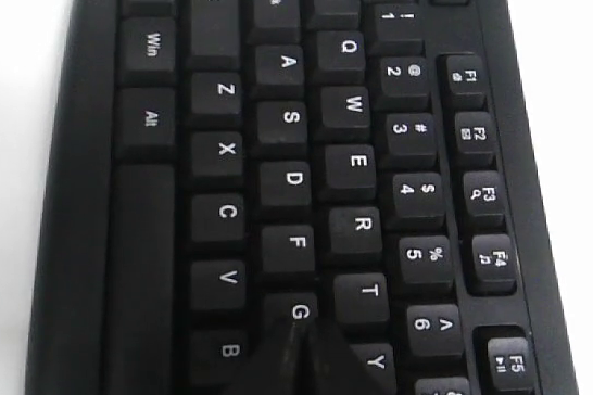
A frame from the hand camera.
- Would lifting the key at pixel column 146, row 129 straight up in the picture leave it on the right side of the image?
(1) yes
(2) no
- 2
- After flipping this image so left swaps with right, is the key at pixel column 146, row 129 on the right or left?
(1) left
(2) right
- 2
